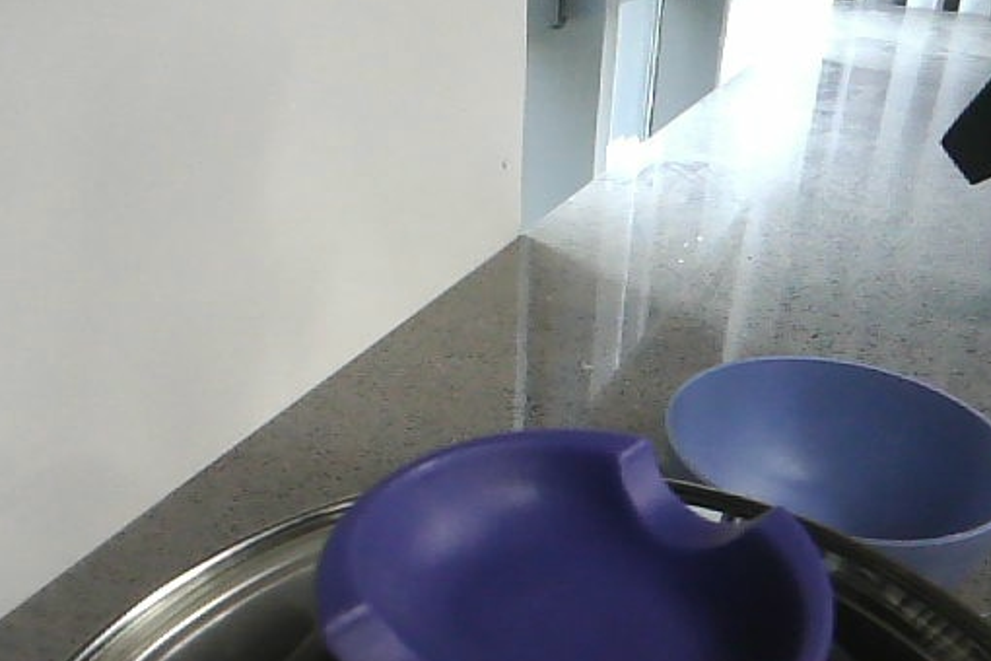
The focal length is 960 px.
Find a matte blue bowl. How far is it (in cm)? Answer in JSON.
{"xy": [529, 603], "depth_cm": 13.0}
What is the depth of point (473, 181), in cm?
66.2
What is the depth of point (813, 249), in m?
0.772
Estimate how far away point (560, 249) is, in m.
0.728
